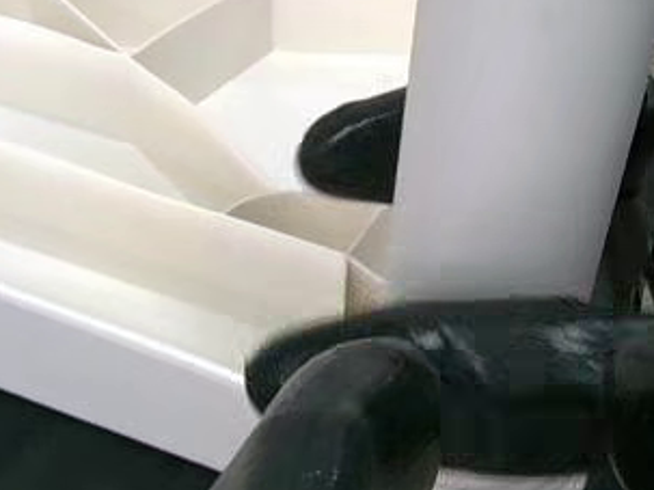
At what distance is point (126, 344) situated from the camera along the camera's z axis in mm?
208

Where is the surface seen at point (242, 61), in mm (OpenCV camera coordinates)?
(-31, -72, 364)

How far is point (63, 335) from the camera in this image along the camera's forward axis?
0.710ft

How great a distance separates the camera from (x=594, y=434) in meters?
0.099

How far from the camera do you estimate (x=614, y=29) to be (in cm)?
12.1

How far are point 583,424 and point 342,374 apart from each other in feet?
0.104

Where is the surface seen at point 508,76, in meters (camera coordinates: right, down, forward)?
(0.026, -0.024, 0.124)

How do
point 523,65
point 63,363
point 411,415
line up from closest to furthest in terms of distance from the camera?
point 411,415 < point 523,65 < point 63,363

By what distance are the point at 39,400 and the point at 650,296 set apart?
15.7 cm

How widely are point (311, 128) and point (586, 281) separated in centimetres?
7.6

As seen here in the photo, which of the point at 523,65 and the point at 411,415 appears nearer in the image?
the point at 411,415

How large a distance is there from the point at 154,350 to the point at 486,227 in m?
0.098

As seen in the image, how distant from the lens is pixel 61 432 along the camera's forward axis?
0.235 meters

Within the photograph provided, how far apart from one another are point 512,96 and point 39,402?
163 millimetres

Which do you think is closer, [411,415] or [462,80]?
[411,415]

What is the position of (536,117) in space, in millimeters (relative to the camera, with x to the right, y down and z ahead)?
(30, -18, 126)

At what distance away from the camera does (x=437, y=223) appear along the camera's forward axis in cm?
13.9

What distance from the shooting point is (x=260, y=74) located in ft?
1.199

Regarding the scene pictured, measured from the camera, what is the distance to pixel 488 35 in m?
0.123

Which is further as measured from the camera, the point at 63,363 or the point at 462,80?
the point at 63,363

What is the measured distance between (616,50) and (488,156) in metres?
0.023

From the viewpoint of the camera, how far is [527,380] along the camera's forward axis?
0.101 meters

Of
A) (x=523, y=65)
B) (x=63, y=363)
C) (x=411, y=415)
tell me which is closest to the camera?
(x=411, y=415)
